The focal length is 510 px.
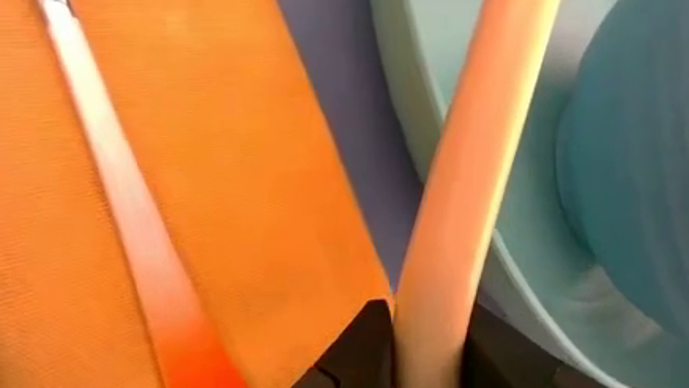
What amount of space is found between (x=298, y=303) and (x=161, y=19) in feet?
0.22

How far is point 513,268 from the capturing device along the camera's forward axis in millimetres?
117

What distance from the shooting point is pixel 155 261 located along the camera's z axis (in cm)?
10.0

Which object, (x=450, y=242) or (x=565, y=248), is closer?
(x=450, y=242)

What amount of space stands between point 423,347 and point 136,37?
8.1cm

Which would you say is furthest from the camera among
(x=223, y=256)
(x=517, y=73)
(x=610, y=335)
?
(x=610, y=335)

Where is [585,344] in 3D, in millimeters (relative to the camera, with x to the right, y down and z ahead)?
(84, 52, 170)

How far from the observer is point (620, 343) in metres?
0.18

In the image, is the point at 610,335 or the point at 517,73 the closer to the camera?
the point at 517,73

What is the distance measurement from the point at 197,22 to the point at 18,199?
0.05m

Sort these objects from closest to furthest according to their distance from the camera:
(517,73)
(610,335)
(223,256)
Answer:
(517,73) < (223,256) < (610,335)

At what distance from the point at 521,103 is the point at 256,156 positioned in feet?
0.20

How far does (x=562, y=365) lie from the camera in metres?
0.07

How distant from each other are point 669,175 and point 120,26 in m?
0.13

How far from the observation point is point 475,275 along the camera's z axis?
0.272ft

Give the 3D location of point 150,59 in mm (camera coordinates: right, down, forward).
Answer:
(-39, -27, 105)

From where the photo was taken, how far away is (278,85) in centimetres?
12.3

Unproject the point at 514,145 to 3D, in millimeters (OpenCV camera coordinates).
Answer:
(28, -8, 84)

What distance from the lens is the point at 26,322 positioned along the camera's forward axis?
0.279 ft

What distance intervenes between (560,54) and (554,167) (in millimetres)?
52

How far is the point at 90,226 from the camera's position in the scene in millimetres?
94

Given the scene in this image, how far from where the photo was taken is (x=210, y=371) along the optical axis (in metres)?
0.10
